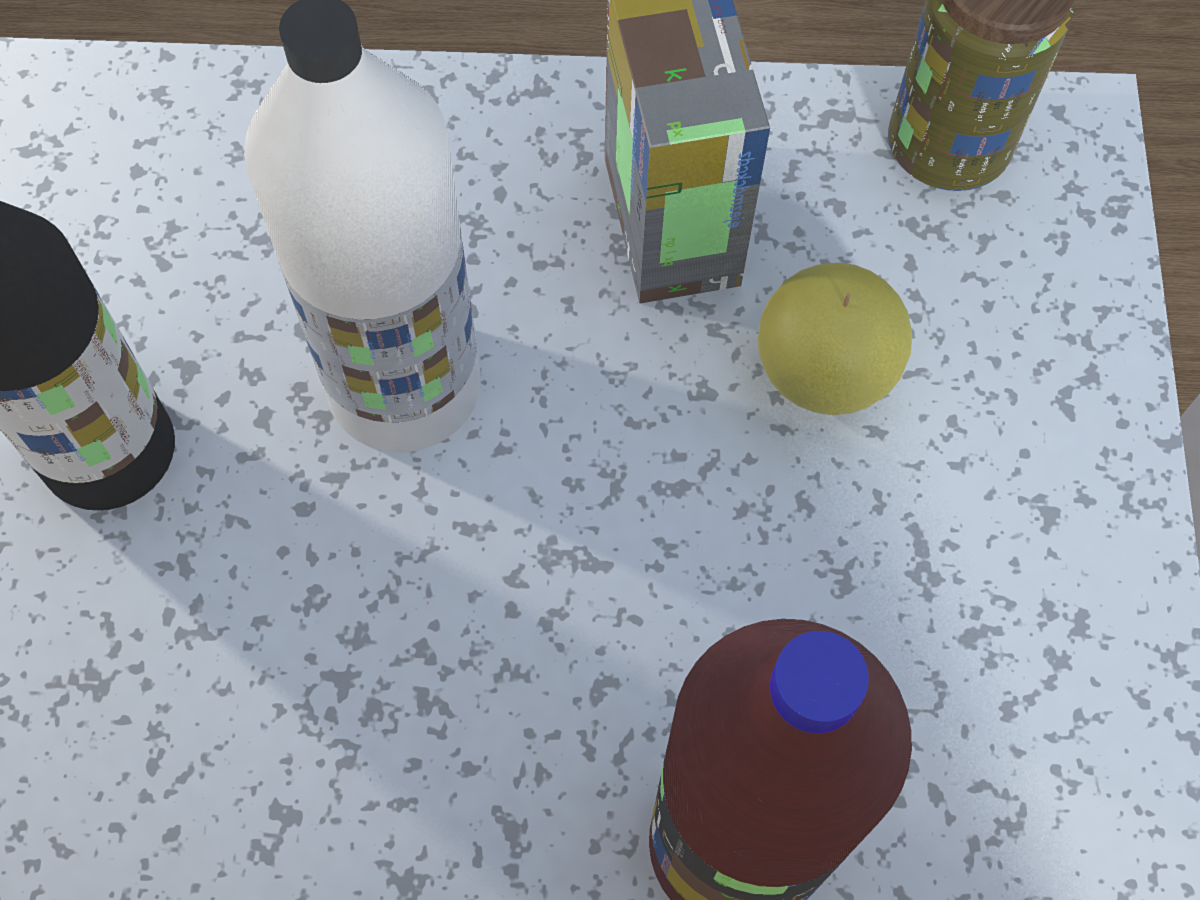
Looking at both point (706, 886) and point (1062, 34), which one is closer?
point (706, 886)

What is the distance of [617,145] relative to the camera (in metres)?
0.881

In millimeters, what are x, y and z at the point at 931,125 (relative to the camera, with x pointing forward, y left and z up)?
(892, -189, 185)

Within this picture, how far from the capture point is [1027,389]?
0.890 m

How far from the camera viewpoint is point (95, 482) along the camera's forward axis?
0.822 metres

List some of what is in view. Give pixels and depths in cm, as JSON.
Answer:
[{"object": "bottle", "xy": [776, 763], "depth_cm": 52.9}]

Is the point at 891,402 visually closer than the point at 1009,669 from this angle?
No

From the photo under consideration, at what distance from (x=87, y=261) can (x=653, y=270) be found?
33.4 centimetres

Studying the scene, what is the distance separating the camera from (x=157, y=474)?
0.856m

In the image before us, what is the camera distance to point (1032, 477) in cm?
86.8

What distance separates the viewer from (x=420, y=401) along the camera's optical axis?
819mm

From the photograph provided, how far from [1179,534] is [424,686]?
418mm

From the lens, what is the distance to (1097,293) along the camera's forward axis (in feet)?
3.006

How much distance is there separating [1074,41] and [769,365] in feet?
4.922

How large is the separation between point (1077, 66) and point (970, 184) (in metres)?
1.318

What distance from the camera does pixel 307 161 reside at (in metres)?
0.640

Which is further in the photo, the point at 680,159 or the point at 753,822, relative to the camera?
the point at 680,159

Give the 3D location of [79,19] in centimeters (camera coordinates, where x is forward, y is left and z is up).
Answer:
(214.0, 71.3, 59.0)
